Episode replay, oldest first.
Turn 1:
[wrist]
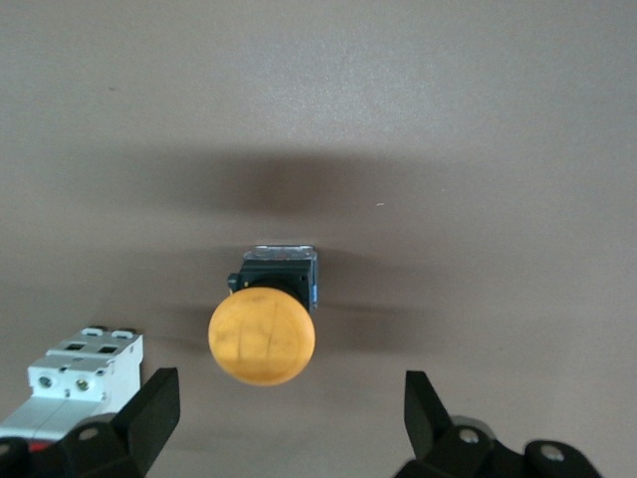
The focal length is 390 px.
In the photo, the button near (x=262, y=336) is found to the left of the gripper.
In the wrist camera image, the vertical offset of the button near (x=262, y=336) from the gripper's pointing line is 2.9 cm up.
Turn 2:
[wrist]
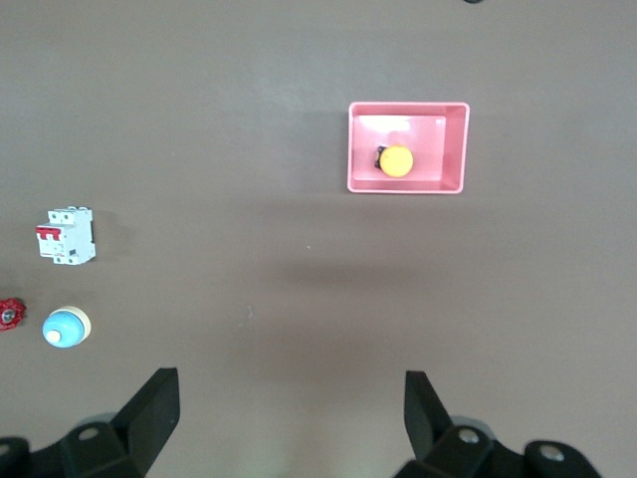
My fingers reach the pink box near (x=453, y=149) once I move 18.9 cm right, 13.8 cm up and 35.9 cm forward.
